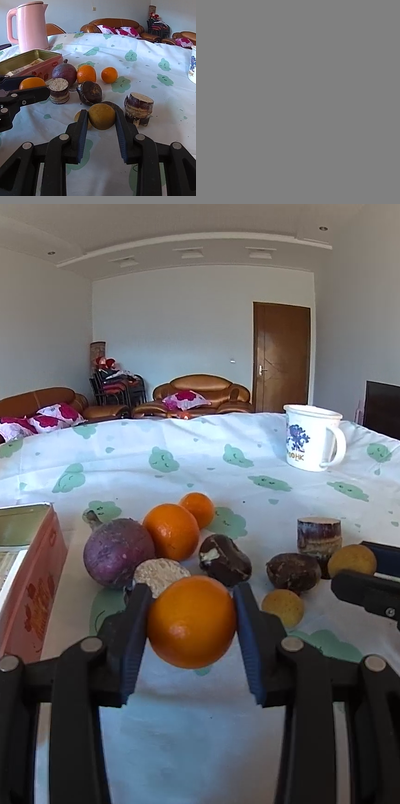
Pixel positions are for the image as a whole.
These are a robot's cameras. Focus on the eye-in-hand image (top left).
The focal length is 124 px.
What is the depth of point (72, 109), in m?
0.195
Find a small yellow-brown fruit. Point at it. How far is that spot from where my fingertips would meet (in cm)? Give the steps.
Where the fingertips would meet: pixel (101, 115), depth ≈ 12.9 cm
Small yellow-brown fruit: pixel (101, 117), depth ≈ 10.7 cm
Ahead = object depth - fingertip depth = 10.7 - 12.9 = -2.2 cm
Right of the fingertips ≈ 0.0 cm
Down from the fingertips ≈ -0.5 cm
Total distance = √(ahead² + right² + down²) = √((-2.2)² + 0.0² + (-0.5)²) = 2.3 cm
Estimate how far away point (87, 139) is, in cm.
14.4
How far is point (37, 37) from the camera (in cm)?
43.4
